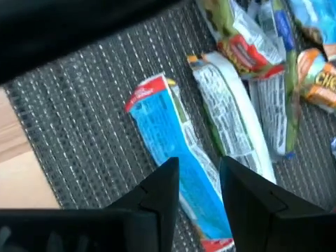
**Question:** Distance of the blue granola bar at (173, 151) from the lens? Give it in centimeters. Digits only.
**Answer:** 15

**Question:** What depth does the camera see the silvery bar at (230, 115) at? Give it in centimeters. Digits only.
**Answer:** 16

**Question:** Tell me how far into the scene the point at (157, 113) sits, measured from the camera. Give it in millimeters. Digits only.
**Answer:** 152

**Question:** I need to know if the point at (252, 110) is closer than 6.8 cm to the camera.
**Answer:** No

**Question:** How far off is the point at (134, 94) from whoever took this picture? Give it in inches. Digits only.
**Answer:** 6

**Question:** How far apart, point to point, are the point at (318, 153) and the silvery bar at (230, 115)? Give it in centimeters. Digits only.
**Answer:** 11

